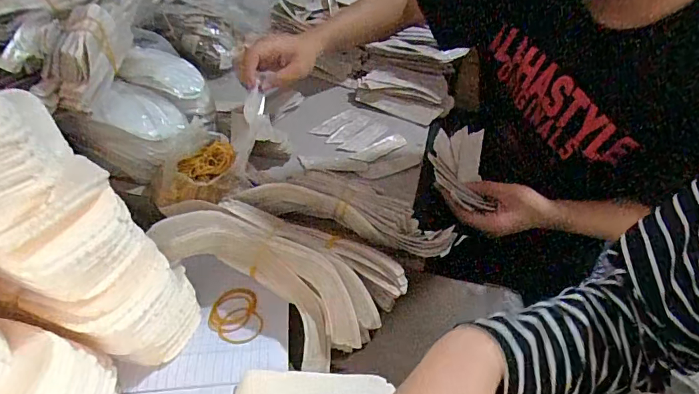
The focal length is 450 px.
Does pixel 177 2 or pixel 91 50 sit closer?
pixel 91 50

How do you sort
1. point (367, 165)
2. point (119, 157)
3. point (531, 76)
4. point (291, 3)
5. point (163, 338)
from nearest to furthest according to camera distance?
point (163, 338), point (119, 157), point (367, 165), point (531, 76), point (291, 3)

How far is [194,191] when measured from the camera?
50.1 centimetres

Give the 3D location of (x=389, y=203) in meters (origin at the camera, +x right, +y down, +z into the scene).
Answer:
(0.045, 0.007, 0.508)

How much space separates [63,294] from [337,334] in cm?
22.2

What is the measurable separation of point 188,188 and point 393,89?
38.7 cm

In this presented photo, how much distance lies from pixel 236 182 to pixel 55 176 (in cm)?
25.6

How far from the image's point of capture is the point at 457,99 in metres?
0.746

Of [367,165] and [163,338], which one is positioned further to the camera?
[367,165]

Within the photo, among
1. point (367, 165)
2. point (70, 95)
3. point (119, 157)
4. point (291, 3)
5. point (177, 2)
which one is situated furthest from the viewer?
point (291, 3)

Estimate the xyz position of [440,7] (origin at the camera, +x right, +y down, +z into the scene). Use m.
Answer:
(0.176, -0.367, 0.863)

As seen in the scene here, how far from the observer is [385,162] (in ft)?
2.082

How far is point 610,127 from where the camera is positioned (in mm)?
617

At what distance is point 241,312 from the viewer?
0.450m

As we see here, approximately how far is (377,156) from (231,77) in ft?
1.092

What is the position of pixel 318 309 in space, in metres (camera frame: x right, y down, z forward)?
(-0.029, 0.105, 0.416)

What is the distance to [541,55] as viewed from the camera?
66.5 cm

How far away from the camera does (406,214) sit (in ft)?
1.643

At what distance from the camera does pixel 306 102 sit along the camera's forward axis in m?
0.757

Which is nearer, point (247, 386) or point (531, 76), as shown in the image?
point (247, 386)

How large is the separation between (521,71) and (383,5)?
0.274 m

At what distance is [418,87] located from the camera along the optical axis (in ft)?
2.443

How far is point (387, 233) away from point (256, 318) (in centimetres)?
16.4
